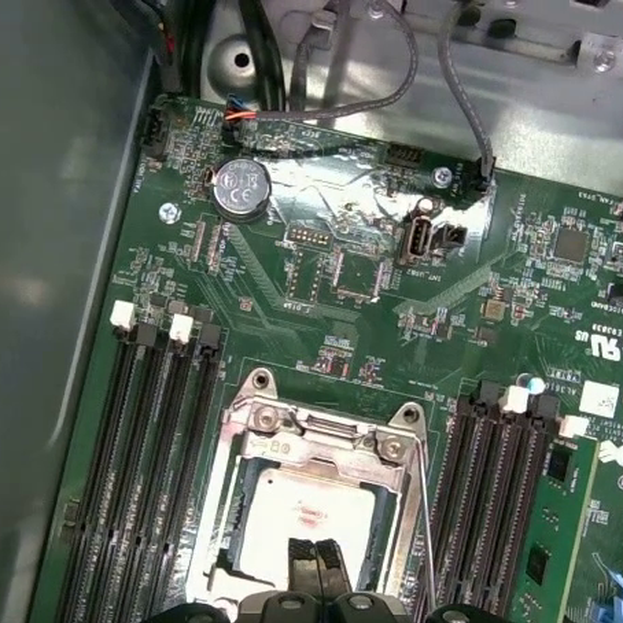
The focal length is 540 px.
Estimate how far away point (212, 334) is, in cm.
17.9
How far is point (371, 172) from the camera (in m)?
0.200
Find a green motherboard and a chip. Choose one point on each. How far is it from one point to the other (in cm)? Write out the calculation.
Green motherboard: pixel (568, 302), depth ≈ 19.8 cm
Chip: pixel (560, 460), depth ≈ 17.9 cm
Gap in the image plane ≈ 5.5 cm
Depth gap = 19.8 − 17.9 = 1.9 cm
Distance = √(gap in the image plane² + depth gap²) = √(5.5² + 1.9²) = 5.8 cm
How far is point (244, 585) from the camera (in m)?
0.188
